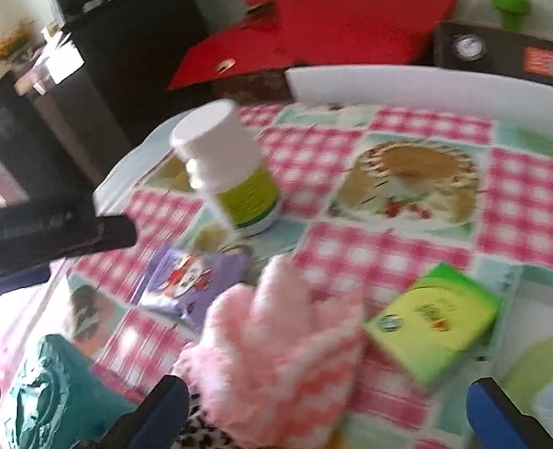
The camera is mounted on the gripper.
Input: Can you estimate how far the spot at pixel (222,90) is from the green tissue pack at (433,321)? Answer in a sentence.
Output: That's roughly 68.4 cm.
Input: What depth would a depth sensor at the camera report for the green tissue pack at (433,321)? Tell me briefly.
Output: Looks like 14.7 cm.
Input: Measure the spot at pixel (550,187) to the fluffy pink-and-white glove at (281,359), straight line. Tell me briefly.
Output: Just about 24.4 cm.
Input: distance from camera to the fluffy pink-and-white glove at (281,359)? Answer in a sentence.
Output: That's 13.8 cm.
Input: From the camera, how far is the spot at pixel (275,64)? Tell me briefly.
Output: Roughly 47.0 cm from the viewpoint.
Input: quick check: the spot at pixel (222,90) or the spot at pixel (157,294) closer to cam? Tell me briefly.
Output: Looks like the spot at pixel (157,294).
